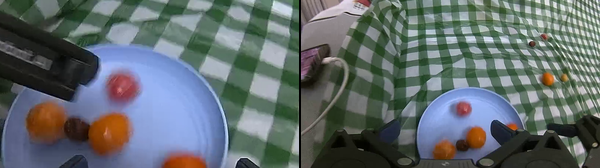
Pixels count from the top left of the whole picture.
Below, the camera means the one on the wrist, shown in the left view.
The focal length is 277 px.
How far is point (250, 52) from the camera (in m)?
0.333
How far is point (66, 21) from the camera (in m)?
0.352
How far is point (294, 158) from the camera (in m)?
0.242
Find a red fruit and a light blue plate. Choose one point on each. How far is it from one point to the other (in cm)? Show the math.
Red fruit: pixel (122, 87), depth ≈ 26.3 cm
Light blue plate: pixel (201, 85), depth ≈ 26.7 cm
Difference across the image ≈ 7.6 cm
Depth difference = 26.7 − 26.3 = 0.4 cm
Straight-line distance = √(difference across the image² + depth difference²) = √(7.6² + 0.4²) = 7.6 cm
